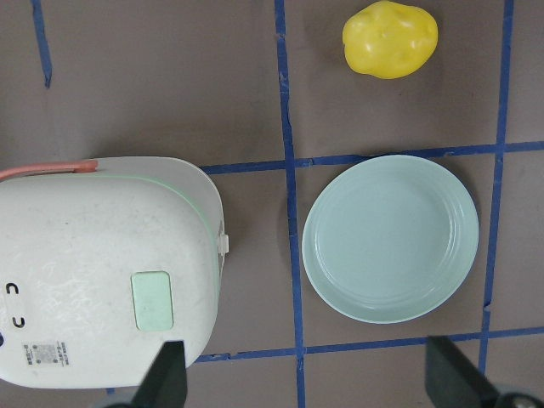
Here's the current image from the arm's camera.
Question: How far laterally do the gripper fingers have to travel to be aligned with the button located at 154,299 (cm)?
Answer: left: 9.6 cm

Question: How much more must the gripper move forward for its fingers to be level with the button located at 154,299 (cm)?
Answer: 11.2 cm

